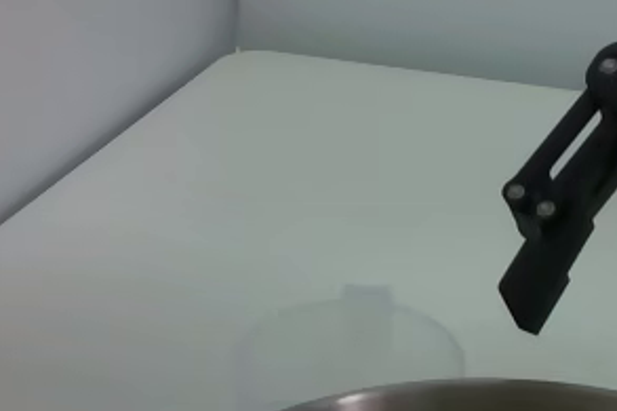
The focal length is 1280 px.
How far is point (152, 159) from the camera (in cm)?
70.3
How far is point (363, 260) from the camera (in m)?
0.61
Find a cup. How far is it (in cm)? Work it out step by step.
Pixel: (348, 353)
Edge pixels: (234, 366), (440, 322)
Size in pixels = sqrt((440 - 234)^2 + (366 - 322)^2) = 211 px
Actual size: about 9.2 cm
Depth = focal length * actual size / size in pixels = 1280 * 9.2 / 211 = 55.8 cm
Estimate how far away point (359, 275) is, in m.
0.59
